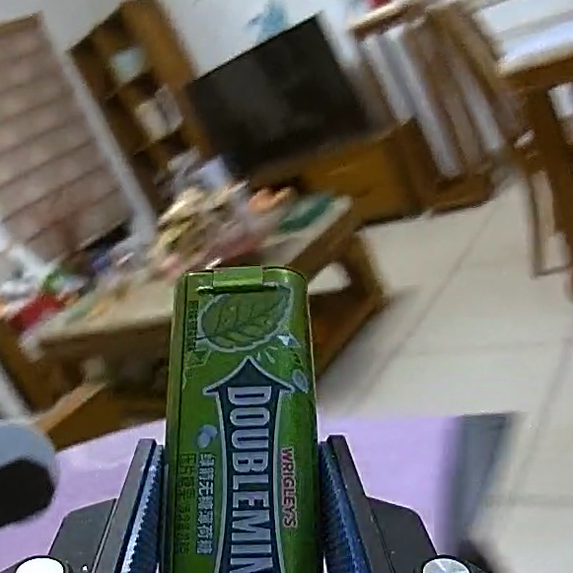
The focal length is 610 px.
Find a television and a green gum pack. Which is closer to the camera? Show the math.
Television: pixel (275, 103), depth ≈ 351.9 cm
Green gum pack: pixel (242, 548), depth ≈ 11.2 cm
Compare the depths: 11.2 < 351.9
Closer: green gum pack
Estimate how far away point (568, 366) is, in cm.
147.2
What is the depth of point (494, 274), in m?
2.163
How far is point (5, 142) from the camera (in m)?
3.928
